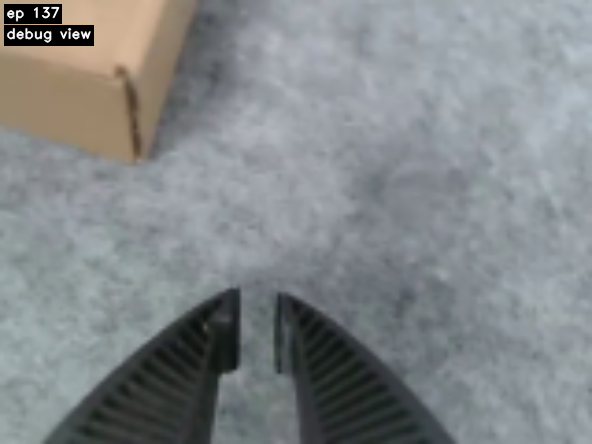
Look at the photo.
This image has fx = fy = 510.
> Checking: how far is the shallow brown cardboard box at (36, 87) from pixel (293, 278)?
9.3 centimetres
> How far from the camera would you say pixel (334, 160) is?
18.4 centimetres
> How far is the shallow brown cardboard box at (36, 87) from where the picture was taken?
14.3 centimetres
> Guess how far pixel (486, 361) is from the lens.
17.2 centimetres
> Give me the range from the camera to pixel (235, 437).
15.0 centimetres
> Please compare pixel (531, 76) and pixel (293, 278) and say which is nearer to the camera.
pixel (293, 278)
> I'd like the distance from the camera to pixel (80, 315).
15.6 centimetres
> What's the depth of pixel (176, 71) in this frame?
18.4 centimetres
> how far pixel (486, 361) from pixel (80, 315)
13.1 centimetres
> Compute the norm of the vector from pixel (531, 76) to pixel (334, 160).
9.9 centimetres
